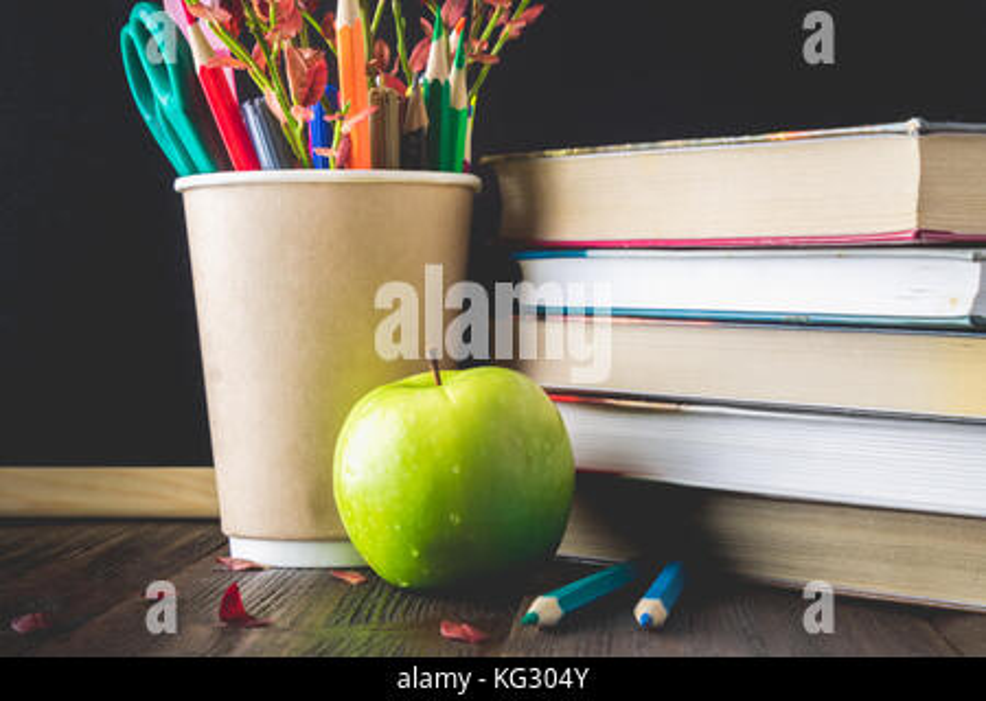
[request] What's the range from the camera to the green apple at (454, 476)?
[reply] 40.4 centimeters
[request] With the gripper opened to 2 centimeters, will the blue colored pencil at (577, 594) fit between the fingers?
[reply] Yes
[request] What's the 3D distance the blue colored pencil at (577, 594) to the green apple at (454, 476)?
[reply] 4.7 centimeters
